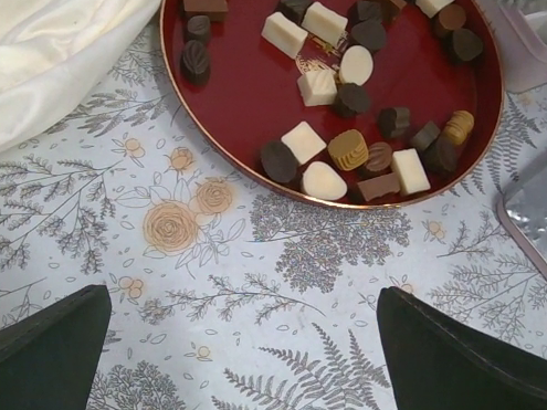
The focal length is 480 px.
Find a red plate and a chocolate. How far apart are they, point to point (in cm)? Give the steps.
Red plate: at (246, 107), depth ≈ 38.7 cm
Chocolate: at (195, 56), depth ≈ 37.7 cm
Gap in the image plane ≈ 5.6 cm
Depth gap = 38.7 - 37.7 = 1.0 cm
Distance = sqrt(gap in the image plane^2 + depth gap^2) = sqrt(5.6^2 + 1.0^2) = 5.7 cm
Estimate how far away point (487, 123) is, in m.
0.41
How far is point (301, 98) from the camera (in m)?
0.40
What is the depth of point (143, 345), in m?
0.32
